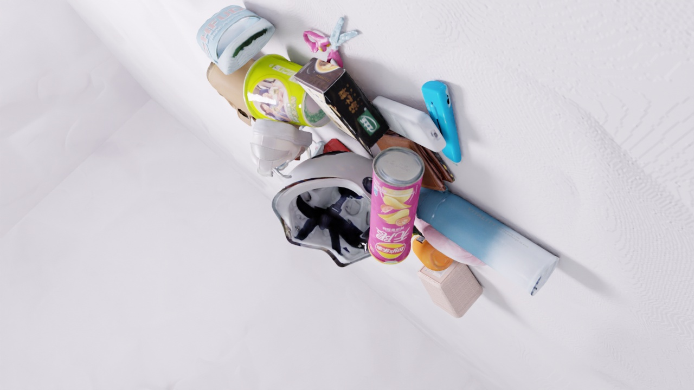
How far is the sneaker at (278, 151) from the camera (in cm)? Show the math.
Opposite edges: (250, 142), (312, 142)
Actual size across the view ≈ 10.4 cm
Size in the image = 312 - 250 = 62 px
Focal length ≈ 500 px
Distance from the camera = focal length · actual size / size in the image = 500 · 10.4 / 62 = 83.9 cm
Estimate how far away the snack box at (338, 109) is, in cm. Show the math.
Opposite edges: (308, 61), (378, 140)
Actual size across the view ≈ 14.4 cm
Size in the image = √((378 - 308)² + (140 - 61)²) = 106 px
Distance from the camera = focal length · actual size / size in the image = 500 · 14.4 / 106 = 67.9 cm
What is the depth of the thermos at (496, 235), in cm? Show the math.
Opposite edges: (420, 192), (548, 277)
Actual size across the view ≈ 22.5 cm
Size in the image = √((548 - 420)² + (277 - 192)²) = 154 px
Distance from the camera = focal length · actual size / size in the image = 500 · 22.5 / 154 = 73.1 cm
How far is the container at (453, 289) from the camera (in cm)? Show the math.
Opposite edges: (423, 266), (458, 318)
Actual size across the view ≈ 13.3 cm
Size in the image = √((458 - 423)² + (318 - 266)²) = 63 px
Distance from the camera = focal length · actual size / size in the image = 500 · 13.3 / 63 = 105.6 cm
